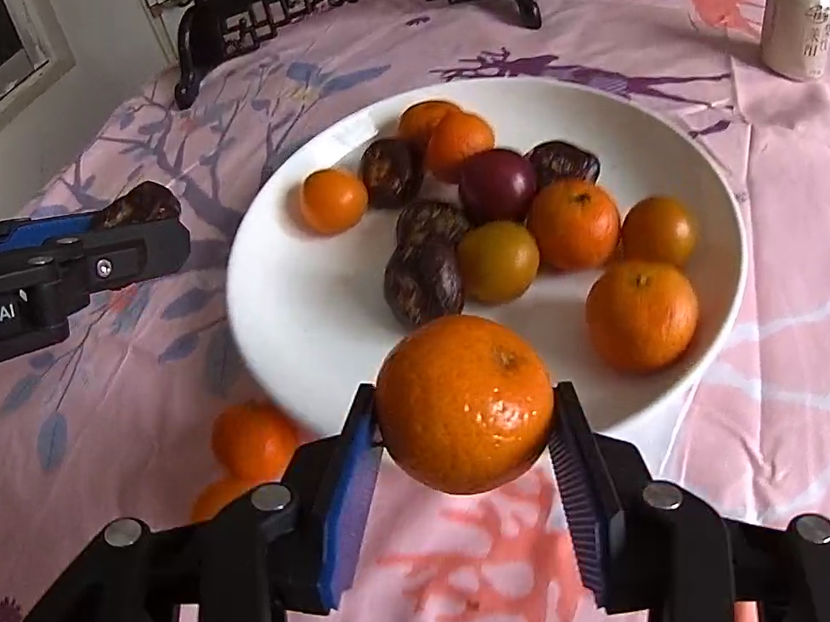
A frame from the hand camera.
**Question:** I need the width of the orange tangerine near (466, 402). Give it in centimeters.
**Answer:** The orange tangerine near (466, 402): about 3.9 cm.

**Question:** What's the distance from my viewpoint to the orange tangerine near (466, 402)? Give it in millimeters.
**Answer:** Its depth is about 102 mm.

